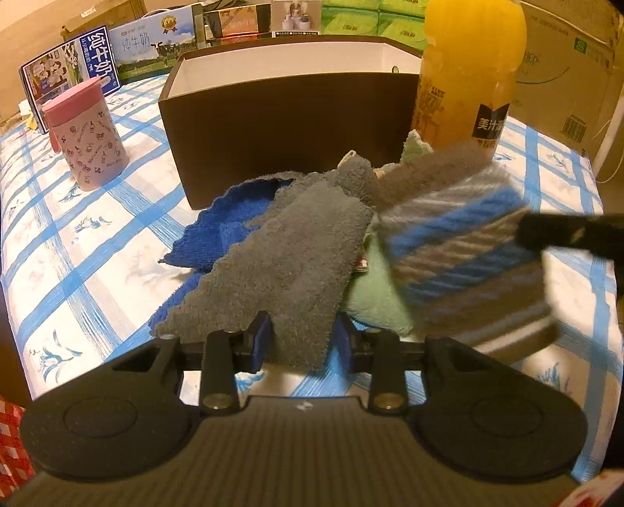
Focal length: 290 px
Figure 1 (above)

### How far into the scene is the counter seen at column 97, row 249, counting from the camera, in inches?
Around 9.6 in

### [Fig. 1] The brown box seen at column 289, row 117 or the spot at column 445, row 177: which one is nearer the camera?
The spot at column 445, row 177

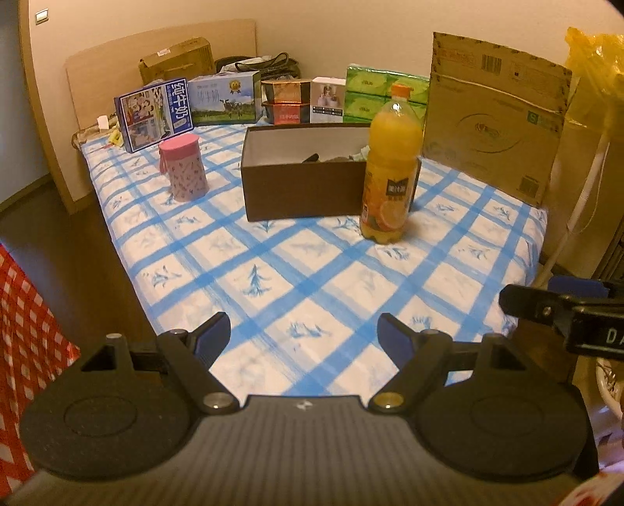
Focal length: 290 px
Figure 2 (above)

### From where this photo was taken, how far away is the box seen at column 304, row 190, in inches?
Around 20.7 in

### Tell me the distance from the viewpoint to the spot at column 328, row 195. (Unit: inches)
Around 21.3 in

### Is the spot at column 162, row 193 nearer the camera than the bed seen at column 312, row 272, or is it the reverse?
The bed seen at column 312, row 272

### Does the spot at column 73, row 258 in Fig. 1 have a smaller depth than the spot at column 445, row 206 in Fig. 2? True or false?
True

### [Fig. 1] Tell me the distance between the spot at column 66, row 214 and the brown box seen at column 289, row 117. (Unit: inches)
Around 12.1 in

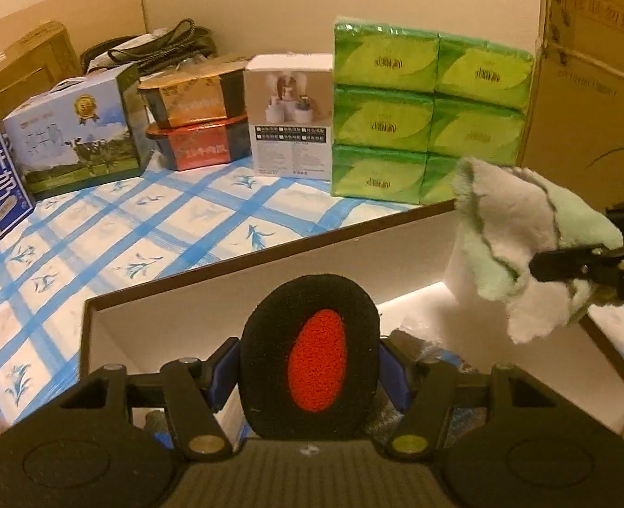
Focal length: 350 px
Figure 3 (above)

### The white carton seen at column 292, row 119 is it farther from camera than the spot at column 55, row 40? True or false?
False

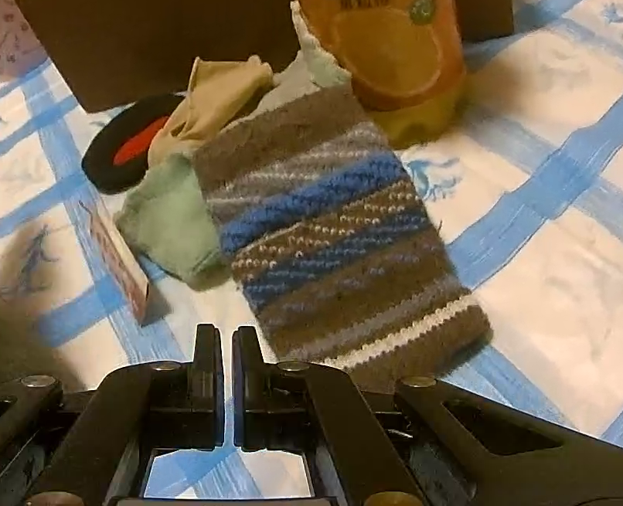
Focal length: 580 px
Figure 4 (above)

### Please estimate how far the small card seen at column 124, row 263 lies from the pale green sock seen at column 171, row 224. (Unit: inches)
Around 1.3 in

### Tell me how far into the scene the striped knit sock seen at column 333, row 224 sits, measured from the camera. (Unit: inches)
Around 10.2 in

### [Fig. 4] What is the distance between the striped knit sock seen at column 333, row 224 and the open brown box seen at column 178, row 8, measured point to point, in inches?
Around 8.0 in

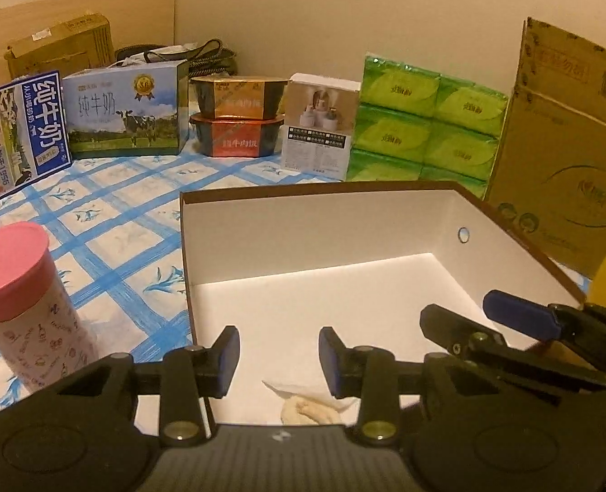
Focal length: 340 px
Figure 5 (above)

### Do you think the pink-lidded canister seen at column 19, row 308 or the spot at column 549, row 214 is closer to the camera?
The pink-lidded canister seen at column 19, row 308

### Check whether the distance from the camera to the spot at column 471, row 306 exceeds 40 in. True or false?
False

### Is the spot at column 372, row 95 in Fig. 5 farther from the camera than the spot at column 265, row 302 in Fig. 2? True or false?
True

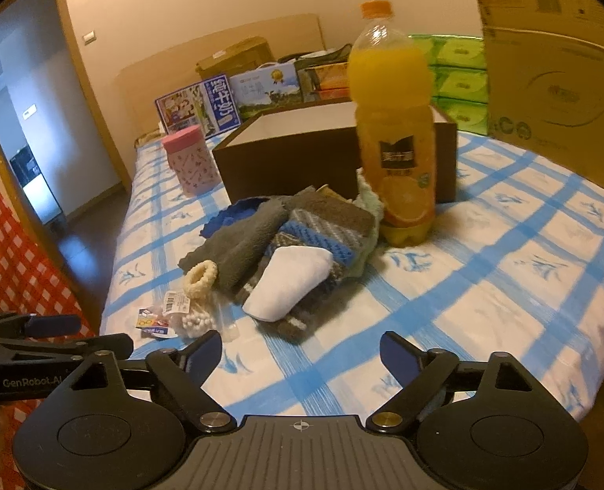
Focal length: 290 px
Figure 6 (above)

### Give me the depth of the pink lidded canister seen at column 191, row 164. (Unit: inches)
Around 21.8 in

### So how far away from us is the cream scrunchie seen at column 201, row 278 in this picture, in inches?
Around 11.7 in

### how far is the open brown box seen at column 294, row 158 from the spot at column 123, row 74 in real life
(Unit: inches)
Around 66.4 in

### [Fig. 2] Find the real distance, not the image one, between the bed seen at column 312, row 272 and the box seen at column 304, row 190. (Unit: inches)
Around 6.3 in

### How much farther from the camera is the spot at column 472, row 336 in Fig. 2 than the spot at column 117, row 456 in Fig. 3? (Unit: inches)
12.0 in

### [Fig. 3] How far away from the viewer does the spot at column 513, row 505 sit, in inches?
Around 1.4 in

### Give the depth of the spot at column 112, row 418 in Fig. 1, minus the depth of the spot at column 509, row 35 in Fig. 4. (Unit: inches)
-12.5 in

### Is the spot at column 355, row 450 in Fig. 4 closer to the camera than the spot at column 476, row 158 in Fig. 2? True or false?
True

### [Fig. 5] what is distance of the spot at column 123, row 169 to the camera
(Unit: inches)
Around 24.0 in

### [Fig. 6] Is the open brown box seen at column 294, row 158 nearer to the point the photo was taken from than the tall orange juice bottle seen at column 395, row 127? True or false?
False

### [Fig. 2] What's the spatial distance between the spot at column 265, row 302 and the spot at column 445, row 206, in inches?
Around 18.3 in

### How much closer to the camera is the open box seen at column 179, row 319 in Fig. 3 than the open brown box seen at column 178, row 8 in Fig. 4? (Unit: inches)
3.7 in

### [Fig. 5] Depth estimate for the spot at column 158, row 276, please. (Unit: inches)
Around 14.6 in

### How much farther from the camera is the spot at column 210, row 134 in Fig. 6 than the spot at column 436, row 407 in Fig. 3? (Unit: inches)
37.3 in

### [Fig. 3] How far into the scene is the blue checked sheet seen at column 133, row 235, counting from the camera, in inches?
Around 18.0 in

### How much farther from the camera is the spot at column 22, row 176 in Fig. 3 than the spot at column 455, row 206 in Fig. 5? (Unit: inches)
3.7 in

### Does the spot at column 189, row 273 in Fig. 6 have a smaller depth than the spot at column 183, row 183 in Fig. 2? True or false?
True

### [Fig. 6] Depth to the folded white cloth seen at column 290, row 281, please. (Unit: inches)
Around 10.0 in

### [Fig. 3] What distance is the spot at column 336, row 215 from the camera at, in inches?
Around 18.3 in

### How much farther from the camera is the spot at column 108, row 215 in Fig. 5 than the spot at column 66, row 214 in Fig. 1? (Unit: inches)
7.2 in

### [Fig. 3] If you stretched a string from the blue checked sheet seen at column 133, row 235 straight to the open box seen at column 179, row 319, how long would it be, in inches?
Around 10.3 in

